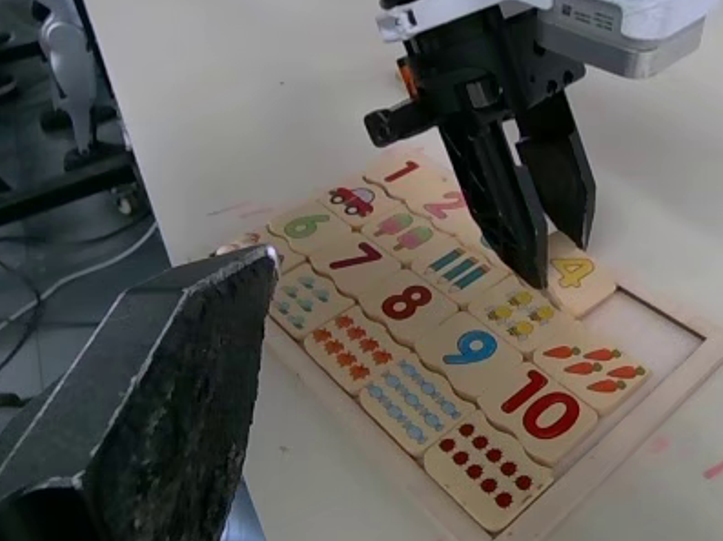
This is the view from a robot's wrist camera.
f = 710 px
Query: Estimate the ice-lolly picture tile at x=476, y=463's real width, not how big it looks in the image.
A) 5 centimetres B) 4 centimetres C) 12 centimetres D) 8 centimetres
Result: B
Query: How far does the ice-lolly picture tile at x=476, y=463 lie from the point of view of this shot?
A) 23 centimetres B) 38 centimetres
Result: A
Query: how far between the ice-lolly picture tile at x=476, y=463 and the puzzle board at x=496, y=392
Report lengths in cm. Round it.
Result: 3 centimetres
